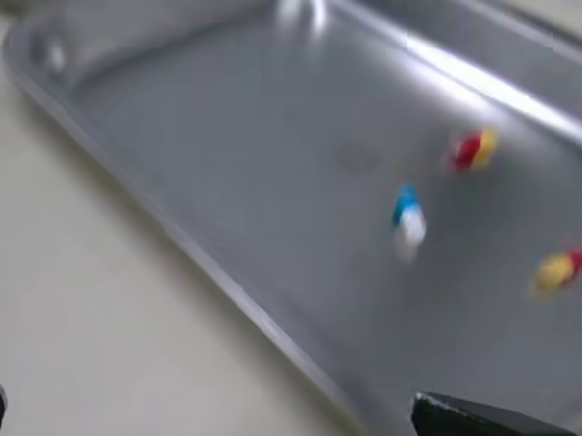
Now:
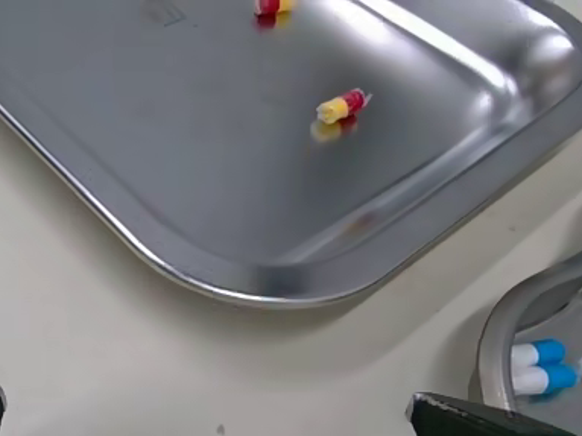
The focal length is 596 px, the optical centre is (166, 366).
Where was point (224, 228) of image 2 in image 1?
hidden
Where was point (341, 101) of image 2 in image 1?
[565, 260]
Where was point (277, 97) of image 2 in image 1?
[490, 257]
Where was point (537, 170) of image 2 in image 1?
out of view
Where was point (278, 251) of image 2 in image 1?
out of view
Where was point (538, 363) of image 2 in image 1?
out of view
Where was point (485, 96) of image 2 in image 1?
out of view
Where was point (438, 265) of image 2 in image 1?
out of view
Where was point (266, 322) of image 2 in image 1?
out of view
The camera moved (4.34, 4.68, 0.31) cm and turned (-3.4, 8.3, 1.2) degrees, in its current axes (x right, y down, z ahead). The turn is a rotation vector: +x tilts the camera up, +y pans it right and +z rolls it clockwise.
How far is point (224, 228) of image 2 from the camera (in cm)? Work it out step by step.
In image 1: hidden, so can't triangulate
Estimated depth ≈ 18.8 cm
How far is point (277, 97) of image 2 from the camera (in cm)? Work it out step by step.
In image 1: (490, 257)
Lens distortion: small
Corrected for the turn = (490, 257) rotated by (3.4, -8.3, -1.2) degrees = (386, 223)
Parallax in y = 223 − 97 = 126 px
Pixels from centre = 223 − 366 = -143 px
Depth = (focal length × move down − pixels from centre × move ahead) / parallax = (596 × 4.68 − (-143) × 0.31) / 126 = (2789.28 − (-44.33)) / 126 = 2833.61 / 126 = 22.5 cm
